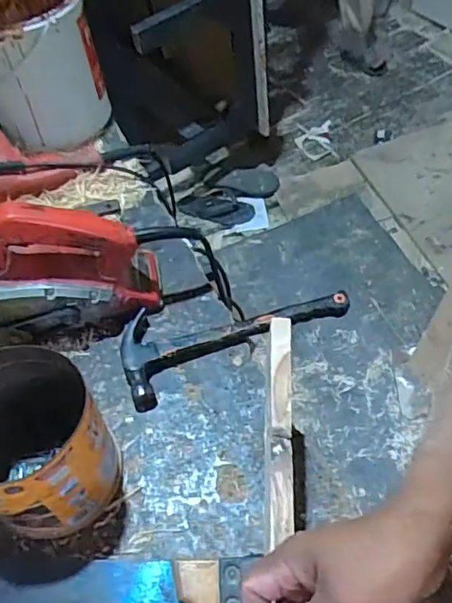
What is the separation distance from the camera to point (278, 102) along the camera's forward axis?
228.9 cm

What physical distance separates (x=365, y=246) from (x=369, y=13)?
1.084m

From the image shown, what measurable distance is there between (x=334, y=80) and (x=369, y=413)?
1.461 m

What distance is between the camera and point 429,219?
1706mm

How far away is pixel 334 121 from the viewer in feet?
6.884

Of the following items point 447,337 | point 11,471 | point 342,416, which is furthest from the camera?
point 342,416

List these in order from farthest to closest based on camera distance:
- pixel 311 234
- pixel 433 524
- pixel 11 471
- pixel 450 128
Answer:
pixel 450 128
pixel 311 234
pixel 11 471
pixel 433 524

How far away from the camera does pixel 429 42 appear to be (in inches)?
88.50

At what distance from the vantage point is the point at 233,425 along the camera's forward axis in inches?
23.30

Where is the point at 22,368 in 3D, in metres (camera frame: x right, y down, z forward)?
(-0.188, 0.062, 0.518)

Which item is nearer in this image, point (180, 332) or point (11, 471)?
point (11, 471)

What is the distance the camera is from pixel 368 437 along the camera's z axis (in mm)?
1316

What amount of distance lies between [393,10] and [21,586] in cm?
238.6

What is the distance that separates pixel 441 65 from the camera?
85.01 inches

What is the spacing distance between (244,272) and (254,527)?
117.9cm

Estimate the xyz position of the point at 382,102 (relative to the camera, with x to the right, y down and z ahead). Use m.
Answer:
(0.579, -0.732, 2.118)

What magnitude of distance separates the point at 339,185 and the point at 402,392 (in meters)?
0.772

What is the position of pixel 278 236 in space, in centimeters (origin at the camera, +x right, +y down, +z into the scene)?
(16.2, -20.0, 175.5)

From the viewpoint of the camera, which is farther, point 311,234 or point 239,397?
point 311,234

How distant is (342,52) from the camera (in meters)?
2.438

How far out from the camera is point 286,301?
1.552 m

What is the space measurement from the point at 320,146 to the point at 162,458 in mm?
1688
